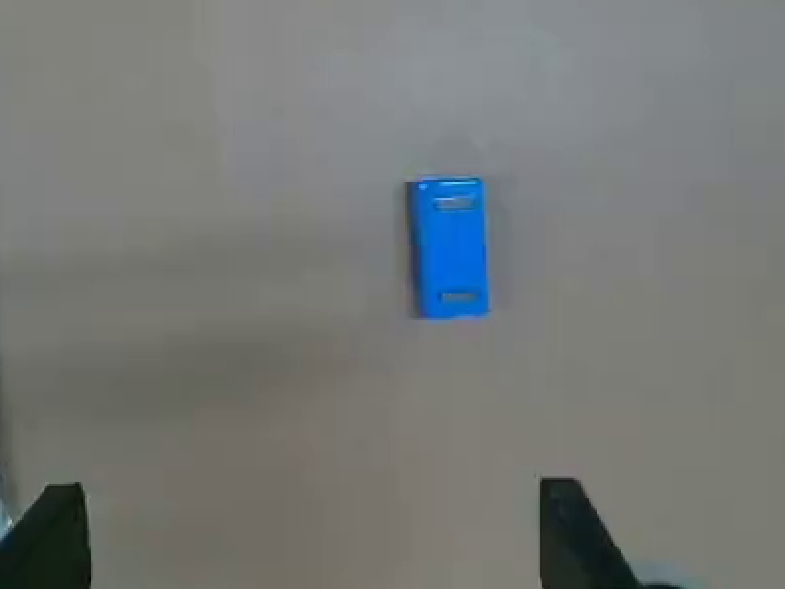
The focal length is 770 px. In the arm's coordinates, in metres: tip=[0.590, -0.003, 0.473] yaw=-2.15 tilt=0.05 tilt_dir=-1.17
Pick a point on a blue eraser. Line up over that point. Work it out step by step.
Blue eraser: pixel (445, 204)
Where the gripper would land: (336, 244)
Offset right in the image ≈ 0.083 m
Offset up in the image ≈ 0.033 m
Image right, in the arm's axes = (cos(yaw), sin(yaw)) = (cos(-2.15), sin(-2.15)) = (-0.547, -0.837)
Image up, in the arm's axes = (-sin(yaw), cos(yaw)) = (0.837, -0.547)
Move = offset right × image right + offset up × image up = 0.083 × (-0.547, -0.837) + 0.033 × (0.837, -0.547) = (-0.018, -0.088) m
Goal = tip + move = (0.590, -0.003) + (-0.018, -0.088) = (0.572, -0.091) m
Distance to move = √((-0.018)² + (-0.088)²) = 0.090 m
Already lined up (within 0.02 m)? 0.090 ≥ 0.02, so no
